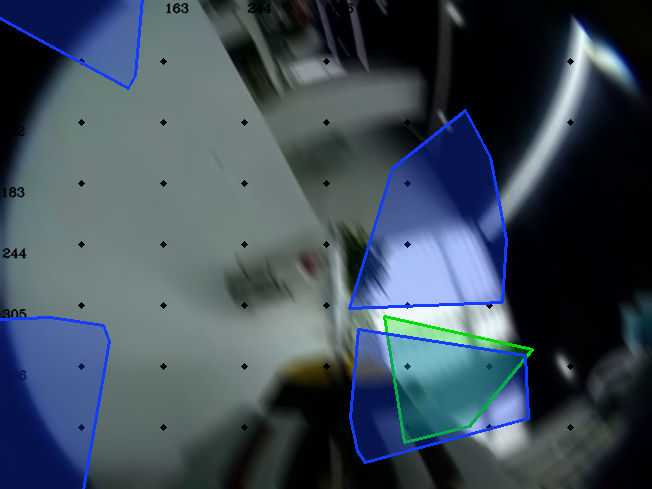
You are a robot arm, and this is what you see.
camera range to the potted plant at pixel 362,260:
3.4 ft
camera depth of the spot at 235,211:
1.3 ft
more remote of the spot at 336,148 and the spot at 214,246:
The spot at 336,148
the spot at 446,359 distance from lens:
6.7 ft
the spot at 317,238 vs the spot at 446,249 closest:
The spot at 317,238
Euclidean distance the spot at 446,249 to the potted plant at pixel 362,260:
6.3 ft
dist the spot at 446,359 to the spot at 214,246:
8.4 ft
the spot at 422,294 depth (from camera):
7.7 ft
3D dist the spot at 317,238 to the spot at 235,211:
0.7 ft
